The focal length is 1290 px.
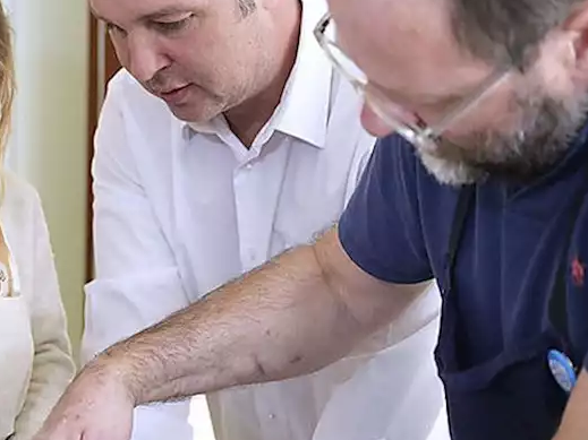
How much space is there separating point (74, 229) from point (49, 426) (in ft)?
5.76

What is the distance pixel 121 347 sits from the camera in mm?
1262

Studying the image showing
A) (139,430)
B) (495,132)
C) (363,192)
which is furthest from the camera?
(139,430)

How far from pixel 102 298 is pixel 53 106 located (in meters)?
1.40

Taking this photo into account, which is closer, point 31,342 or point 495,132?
point 495,132

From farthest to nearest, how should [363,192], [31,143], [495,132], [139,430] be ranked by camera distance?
[31,143] → [139,430] → [363,192] → [495,132]

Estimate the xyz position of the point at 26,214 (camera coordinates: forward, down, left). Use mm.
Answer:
(1540, -7, 322)

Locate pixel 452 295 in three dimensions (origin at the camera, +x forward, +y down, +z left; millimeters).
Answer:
(1105, 64, -132)

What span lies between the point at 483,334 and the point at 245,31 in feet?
1.49

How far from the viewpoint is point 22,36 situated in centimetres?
273

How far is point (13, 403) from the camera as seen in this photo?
1.47 metres

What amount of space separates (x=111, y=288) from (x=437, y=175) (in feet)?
1.89

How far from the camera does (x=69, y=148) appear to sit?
9.44ft

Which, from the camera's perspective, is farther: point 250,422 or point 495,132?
point 250,422

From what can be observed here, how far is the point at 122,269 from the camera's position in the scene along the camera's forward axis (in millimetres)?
1494

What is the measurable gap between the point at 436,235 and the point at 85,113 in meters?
1.87

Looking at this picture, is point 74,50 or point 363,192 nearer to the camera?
point 363,192

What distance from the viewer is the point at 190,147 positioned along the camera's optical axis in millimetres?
1488

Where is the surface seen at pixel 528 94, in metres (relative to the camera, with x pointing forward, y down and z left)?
(0.91, -0.09, -0.16)

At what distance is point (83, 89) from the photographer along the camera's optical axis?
2877mm

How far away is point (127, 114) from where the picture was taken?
154 cm

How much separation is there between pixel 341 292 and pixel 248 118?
0.28 meters

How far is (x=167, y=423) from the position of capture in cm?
150
